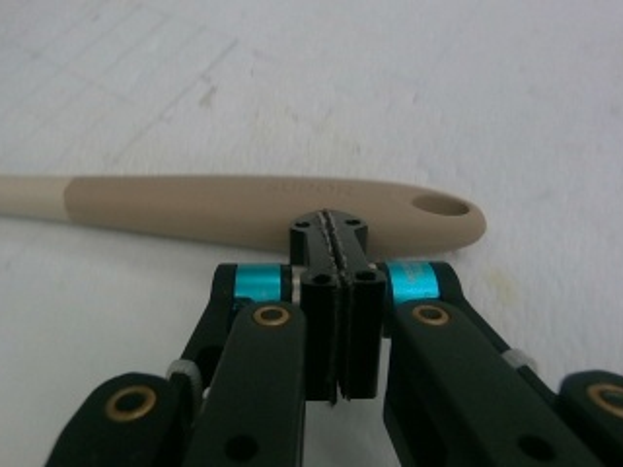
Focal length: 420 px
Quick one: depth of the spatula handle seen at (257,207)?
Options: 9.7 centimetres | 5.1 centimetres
9.7 centimetres
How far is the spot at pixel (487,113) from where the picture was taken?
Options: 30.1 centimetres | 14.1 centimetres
14.1 centimetres
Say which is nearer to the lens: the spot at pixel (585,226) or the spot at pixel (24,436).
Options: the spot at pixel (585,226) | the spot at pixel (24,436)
the spot at pixel (24,436)
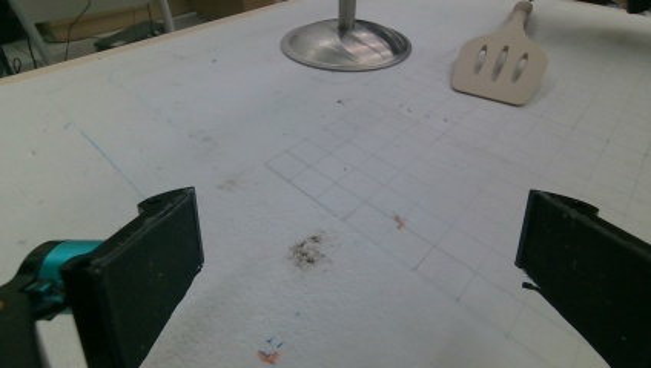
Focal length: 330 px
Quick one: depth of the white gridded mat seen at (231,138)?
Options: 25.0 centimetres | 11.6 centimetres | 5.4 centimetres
25.0 centimetres
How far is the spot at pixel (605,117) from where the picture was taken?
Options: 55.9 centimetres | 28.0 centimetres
28.0 centimetres
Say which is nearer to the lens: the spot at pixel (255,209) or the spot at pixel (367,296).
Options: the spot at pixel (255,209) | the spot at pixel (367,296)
the spot at pixel (367,296)
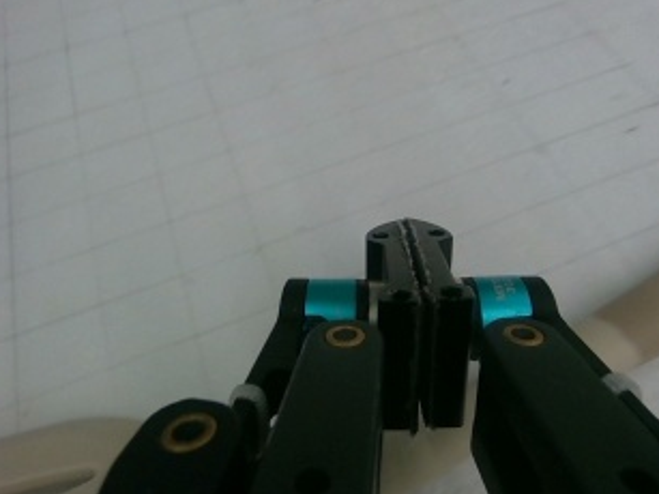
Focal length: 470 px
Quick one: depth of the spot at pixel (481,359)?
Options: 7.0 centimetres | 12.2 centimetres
7.0 centimetres
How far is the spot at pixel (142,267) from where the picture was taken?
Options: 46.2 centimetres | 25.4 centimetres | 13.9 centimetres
13.9 centimetres
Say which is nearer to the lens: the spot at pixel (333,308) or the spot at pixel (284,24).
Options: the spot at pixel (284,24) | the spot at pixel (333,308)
the spot at pixel (333,308)
